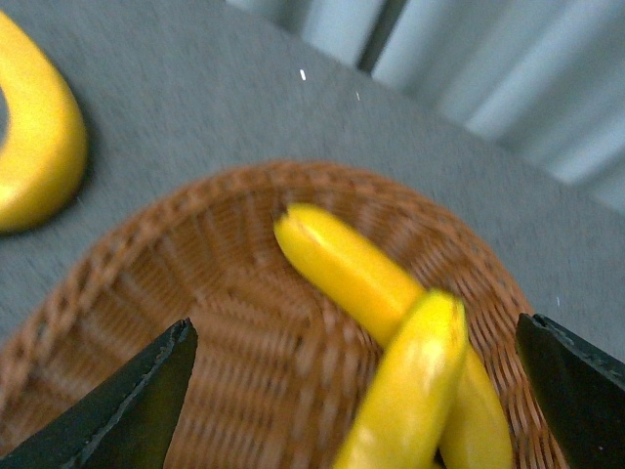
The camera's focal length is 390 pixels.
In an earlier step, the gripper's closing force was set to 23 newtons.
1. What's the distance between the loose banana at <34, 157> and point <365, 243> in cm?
19.4 cm
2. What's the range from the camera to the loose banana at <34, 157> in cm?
21.7 cm
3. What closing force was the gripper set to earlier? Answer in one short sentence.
The closing force was set to 23 newtons.
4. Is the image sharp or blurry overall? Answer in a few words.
Somewhat soft and blurry.
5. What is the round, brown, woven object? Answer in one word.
Basket
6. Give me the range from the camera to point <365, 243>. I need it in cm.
22.8 cm
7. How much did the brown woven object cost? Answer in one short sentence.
The photo can't show what it cost.
